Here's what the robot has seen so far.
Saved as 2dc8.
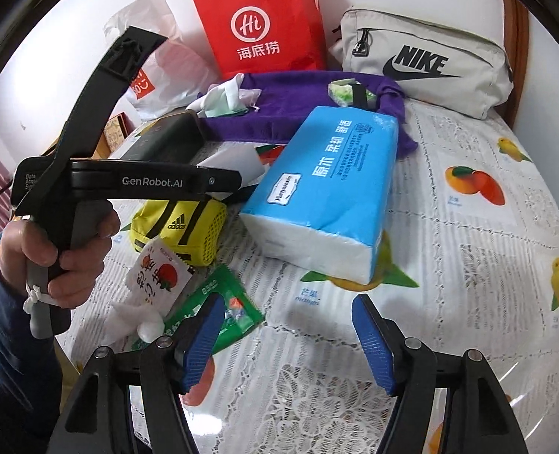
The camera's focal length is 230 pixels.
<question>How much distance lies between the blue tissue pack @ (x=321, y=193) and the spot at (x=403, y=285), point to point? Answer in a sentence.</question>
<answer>The 3D distance between the blue tissue pack @ (x=321, y=193) and the spot at (x=403, y=285) comes to 0.091 m.</answer>
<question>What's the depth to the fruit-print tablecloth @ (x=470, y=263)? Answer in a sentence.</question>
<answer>Seen from the camera, the fruit-print tablecloth @ (x=470, y=263) lies at a depth of 0.138 m.</answer>
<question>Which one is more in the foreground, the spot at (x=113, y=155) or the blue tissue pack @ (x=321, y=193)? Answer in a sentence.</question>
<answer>Of the spot at (x=113, y=155) and the blue tissue pack @ (x=321, y=193), the lower depth value goes to the blue tissue pack @ (x=321, y=193).</answer>
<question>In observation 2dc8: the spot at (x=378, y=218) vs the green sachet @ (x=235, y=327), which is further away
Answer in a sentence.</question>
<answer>Comparing the green sachet @ (x=235, y=327) and the spot at (x=378, y=218), the more distant object is the green sachet @ (x=235, y=327).</answer>
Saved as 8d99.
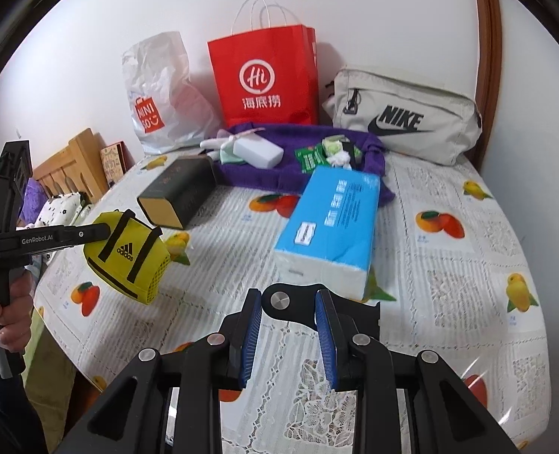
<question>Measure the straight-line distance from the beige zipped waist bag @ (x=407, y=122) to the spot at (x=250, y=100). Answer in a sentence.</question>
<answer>From the beige zipped waist bag @ (x=407, y=122) to the spot at (x=250, y=100) it is 0.355 m.</answer>
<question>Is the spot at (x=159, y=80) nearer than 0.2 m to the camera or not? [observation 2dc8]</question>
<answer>No.</answer>
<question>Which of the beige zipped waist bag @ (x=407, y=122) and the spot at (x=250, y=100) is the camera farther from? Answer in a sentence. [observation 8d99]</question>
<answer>Out of the beige zipped waist bag @ (x=407, y=122) and the spot at (x=250, y=100), the one further from the camera is the spot at (x=250, y=100).</answer>
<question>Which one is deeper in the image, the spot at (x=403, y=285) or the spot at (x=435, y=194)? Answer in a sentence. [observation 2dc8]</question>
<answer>As for the spot at (x=435, y=194) and the spot at (x=403, y=285), the farther away is the spot at (x=435, y=194).</answer>
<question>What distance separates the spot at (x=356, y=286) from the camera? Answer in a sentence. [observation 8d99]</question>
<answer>The spot at (x=356, y=286) has a depth from the camera of 0.198 m.</answer>
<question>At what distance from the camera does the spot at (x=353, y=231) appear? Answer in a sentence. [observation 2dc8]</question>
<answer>In camera coordinates, the spot at (x=353, y=231) has a depth of 0.121 m.</answer>
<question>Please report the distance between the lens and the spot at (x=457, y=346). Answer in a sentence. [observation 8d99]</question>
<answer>From the look of it, the spot at (x=457, y=346) is 0.153 m from the camera.</answer>
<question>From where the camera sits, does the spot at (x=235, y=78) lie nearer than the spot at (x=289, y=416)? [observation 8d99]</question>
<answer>No.</answer>
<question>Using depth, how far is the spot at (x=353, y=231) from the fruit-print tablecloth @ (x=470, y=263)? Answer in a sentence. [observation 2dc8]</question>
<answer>The Euclidean distance from the spot at (x=353, y=231) to the fruit-print tablecloth @ (x=470, y=263) measures 0.121 m.</answer>
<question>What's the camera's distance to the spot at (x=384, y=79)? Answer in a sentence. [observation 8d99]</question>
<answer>The scene depth at the spot at (x=384, y=79) is 0.379 m.</answer>
